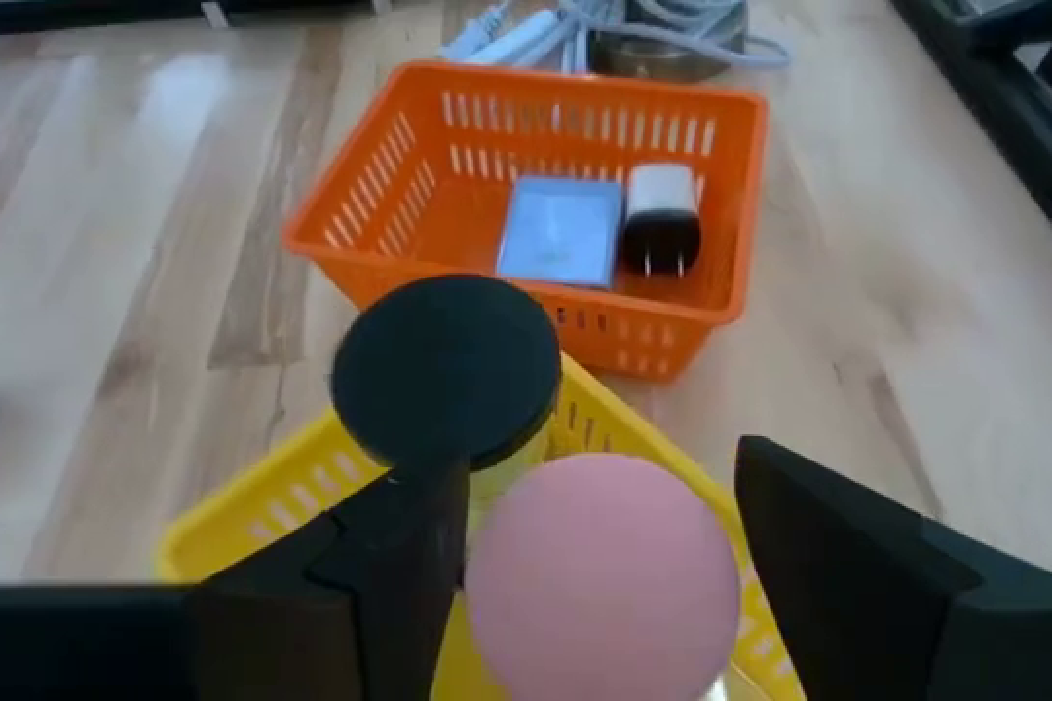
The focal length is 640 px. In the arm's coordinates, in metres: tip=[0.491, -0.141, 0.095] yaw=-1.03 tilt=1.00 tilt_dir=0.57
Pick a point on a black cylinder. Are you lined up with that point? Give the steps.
Black cylinder: at (449, 367)
Where the gripper would land, going straight down: (600, 619)
Error right in the image ≈ -0.030 m
Error up in the image ≈ 0.024 m
Image right, in the arm's axes = (cos(yaw), sin(yaw)) = (cos(-1.03), sin(-1.03)) = (0.515, -0.857)
Image up, in the arm's axes = (-sin(yaw), cos(yaw)) = (0.857, 0.515)
Move = error right × image right + error up × image up = -0.030 × (0.515, -0.857) + 0.024 × (0.857, 0.515) = (0.005, 0.038) m
New position = tip + move = (0.491, -0.141) + (0.005, 0.038) = (0.496, -0.103) m
Length of the move = √(0.005² + 0.038²) = 0.038 m
Lined up (within 0.02 m)? 0.038 ≥ 0.02, so no
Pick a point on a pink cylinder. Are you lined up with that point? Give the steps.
Pink cylinder: at (601, 557)
Where the gripper would land, going straight down: (600, 619)
Error right in the image ≈ -0.003 m
Error up in the image ≈ -0.024 m (as if seen from straight overhead; perspective puts the point's pixel above the landing spot)
Image right, in the arm's axes = (cos(yaw), sin(yaw)) = (cos(-1.03), sin(-1.03)) = (0.515, -0.857)
Image up, in the arm's axes = (-sin(yaw), cos(yaw)) = (0.857, 0.515)
Move = error right × image right + error up × image up = -0.003 × (0.515, -0.857) + (-0.024) × (0.857, 0.515) = (-0.022, -0.010) m
New position = tip + move = (0.491, -0.141) + (-0.022, -0.010) = (0.469, -0.151) m
Length of the move = √((-0.022)² + (-0.010)²) = 0.024 m
Lined up (within 0.02 m)? 0.024 ≥ 0.02, so no
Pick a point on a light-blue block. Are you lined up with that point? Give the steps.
Light-blue block: at (558, 230)
Where the gripper would land, going straight down: (600, 619)
Error right in the image ≈ -0.009 m
Error up in the image ≈ 0.134 m
Image right, in the arm's axes = (cos(yaw), sin(yaw)) = (cos(-1.03), sin(-1.03)) = (0.515, -0.857)
Image up, in the arm's axes = (-sin(yaw), cos(yaw)) = (0.857, 0.515)
Move = error right × image right + error up × image up = -0.009 × (0.515, -0.857) + 0.134 × (0.857, 0.515) = (0.110, 0.077) m
New position = tip + move = (0.491, -0.141) + (0.110, 0.077) = (0.601, -0.064) m
Length of the move = √(0.110² + 0.077²) = 0.134 m
Lined up (within 0.02 m)? 0.134 ≥ 0.02, so no
